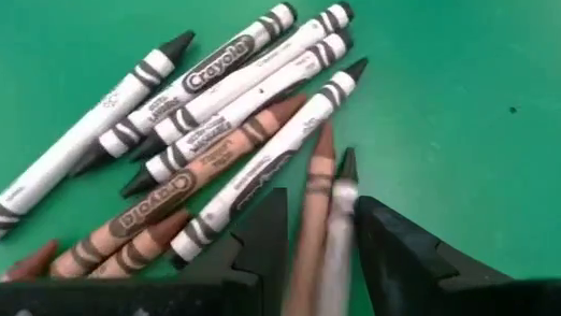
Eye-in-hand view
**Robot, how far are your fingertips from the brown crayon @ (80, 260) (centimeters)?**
7.3cm.

